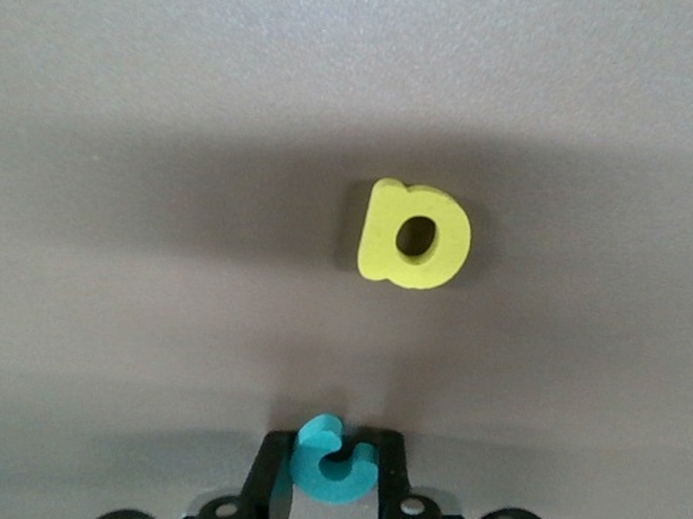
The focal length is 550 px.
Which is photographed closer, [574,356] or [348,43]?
[348,43]

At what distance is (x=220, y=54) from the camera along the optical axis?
12.4cm

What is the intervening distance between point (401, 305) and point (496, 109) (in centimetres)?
5.4

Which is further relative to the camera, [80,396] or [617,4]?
[80,396]

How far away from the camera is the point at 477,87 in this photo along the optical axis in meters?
0.124

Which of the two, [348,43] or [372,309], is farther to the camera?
[372,309]

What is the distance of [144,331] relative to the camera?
0.482 feet

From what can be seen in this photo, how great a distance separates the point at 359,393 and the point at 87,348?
74 millimetres

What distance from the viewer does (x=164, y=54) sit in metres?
0.124

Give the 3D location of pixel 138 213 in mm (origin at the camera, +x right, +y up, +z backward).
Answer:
(-51, 11, -136)

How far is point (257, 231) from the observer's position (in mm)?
137

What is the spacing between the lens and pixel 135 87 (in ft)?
0.416

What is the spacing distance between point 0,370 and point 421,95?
0.133 meters

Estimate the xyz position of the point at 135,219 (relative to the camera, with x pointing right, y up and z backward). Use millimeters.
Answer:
(-52, 10, -137)

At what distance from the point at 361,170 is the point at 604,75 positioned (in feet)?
0.195

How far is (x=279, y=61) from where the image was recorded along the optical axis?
0.407ft

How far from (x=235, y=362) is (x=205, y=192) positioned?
0.153 ft

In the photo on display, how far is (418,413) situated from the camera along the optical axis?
0.501 feet

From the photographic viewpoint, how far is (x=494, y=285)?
0.140m

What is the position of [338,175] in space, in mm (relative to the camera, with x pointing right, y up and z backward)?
(-2, 20, -132)

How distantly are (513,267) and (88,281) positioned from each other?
0.355 ft
